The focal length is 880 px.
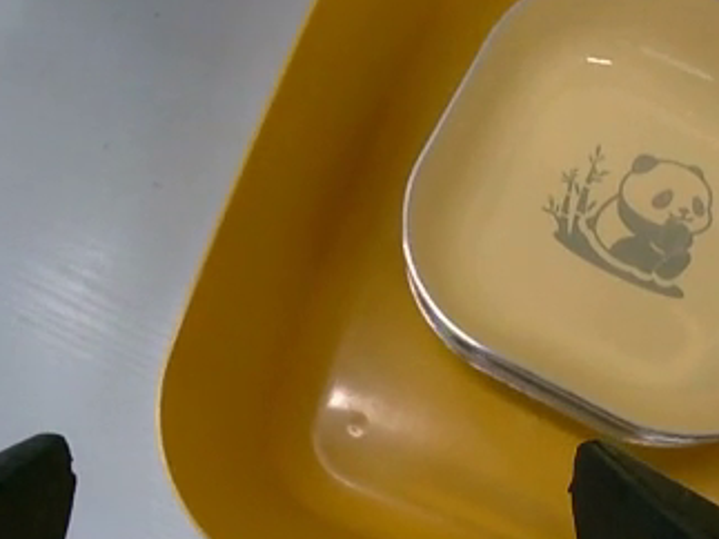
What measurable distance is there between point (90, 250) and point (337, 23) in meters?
0.159

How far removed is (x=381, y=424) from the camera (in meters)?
0.343

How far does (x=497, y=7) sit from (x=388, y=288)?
0.431ft

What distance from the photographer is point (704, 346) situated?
29.7 centimetres

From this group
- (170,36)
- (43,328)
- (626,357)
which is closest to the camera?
(626,357)

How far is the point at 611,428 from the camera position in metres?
0.296

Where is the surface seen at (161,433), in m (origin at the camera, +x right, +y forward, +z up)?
(-0.053, 0.232, -0.044)

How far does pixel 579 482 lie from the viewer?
144 mm

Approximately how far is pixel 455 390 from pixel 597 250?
3.11 inches

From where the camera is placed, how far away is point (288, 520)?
0.974 feet

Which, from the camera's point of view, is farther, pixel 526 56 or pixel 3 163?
pixel 3 163

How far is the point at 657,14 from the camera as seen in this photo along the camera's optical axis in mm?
307

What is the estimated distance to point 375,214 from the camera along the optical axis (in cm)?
36.3

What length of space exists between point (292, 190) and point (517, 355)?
0.094 meters

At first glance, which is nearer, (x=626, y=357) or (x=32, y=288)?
(x=626, y=357)

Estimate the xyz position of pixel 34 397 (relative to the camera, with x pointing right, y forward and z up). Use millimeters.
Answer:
(-137, 362, -54)

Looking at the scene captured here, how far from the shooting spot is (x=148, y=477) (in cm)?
34.8

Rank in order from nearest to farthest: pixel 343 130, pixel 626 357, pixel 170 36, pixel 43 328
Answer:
pixel 626 357 → pixel 343 130 → pixel 43 328 → pixel 170 36

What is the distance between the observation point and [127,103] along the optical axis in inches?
15.44

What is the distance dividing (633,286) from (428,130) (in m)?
0.113

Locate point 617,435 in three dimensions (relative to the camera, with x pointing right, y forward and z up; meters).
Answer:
(0.090, 0.301, -0.058)

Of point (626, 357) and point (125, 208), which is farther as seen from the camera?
point (125, 208)

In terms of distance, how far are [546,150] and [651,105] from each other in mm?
41
